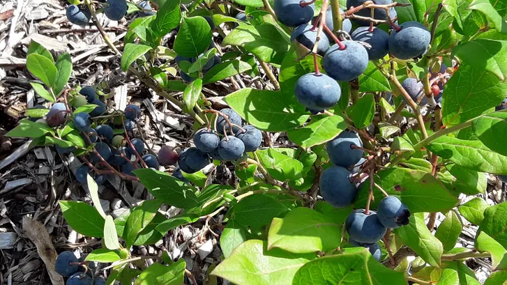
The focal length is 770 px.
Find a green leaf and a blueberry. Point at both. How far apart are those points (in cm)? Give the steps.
Green leaf: pixel (411, 190), depth ~ 29.8 cm
Blueberry: pixel (317, 91), depth ~ 25.9 cm
Offset across the image ~ 5.6 cm
Depth offset = 29.8 - 25.9 = 3.9 cm
Straight-line distance = sqrt(offset across the image**2 + depth offset**2) = sqrt(5.6**2 + 3.9**2) = 6.8 cm
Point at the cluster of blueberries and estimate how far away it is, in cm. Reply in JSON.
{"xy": [348, 49], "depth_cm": 25.8}
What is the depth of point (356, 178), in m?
0.309
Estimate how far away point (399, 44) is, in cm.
27.1
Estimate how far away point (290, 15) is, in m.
0.273
